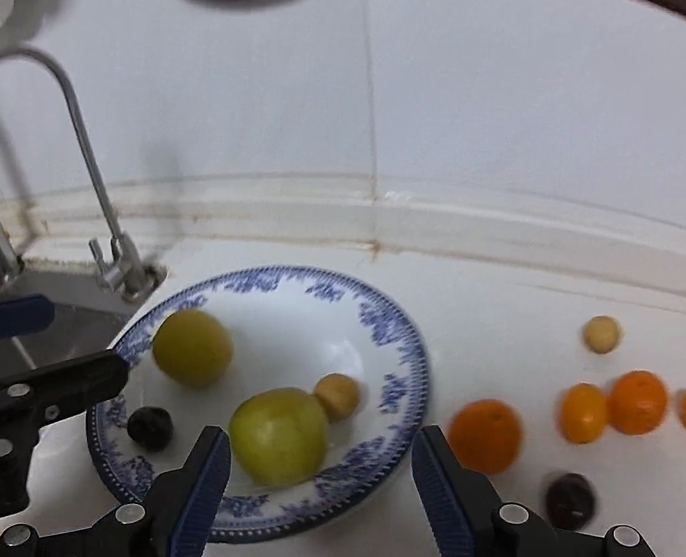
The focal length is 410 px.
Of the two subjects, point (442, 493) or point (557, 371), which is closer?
point (442, 493)

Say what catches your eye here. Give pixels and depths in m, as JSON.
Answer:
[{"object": "pale round fruit", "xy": [602, 334], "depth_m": 0.237}, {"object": "small dark fruit", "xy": [150, 427], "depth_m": 0.196}, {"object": "green apple", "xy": [279, 436], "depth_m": 0.167}, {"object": "small tan fruit", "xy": [339, 396], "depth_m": 0.208}, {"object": "yellow round fruit", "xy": [193, 348], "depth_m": 0.218}, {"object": "white counter", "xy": [514, 344], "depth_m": 0.262}]

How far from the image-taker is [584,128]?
26.5 centimetres

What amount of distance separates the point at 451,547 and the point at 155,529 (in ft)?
0.205

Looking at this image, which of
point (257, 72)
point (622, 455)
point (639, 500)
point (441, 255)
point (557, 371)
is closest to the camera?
point (639, 500)

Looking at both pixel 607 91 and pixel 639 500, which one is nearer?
pixel 639 500

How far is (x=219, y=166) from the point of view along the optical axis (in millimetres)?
373

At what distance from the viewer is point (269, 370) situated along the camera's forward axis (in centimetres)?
25.0

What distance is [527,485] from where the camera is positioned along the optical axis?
17.7 centimetres

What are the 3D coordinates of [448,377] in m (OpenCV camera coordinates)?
(0.066, 0.060, 0.242)

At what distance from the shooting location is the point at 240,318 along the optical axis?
0.291 m

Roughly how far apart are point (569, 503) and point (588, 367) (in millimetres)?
119

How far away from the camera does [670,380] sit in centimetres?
22.0

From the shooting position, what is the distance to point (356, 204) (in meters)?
0.349

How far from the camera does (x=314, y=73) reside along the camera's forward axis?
0.982 feet

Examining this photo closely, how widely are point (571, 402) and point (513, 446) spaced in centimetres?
5.1

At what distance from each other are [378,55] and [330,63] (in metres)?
0.039

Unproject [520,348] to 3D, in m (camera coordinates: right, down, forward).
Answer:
(0.122, 0.045, 0.258)
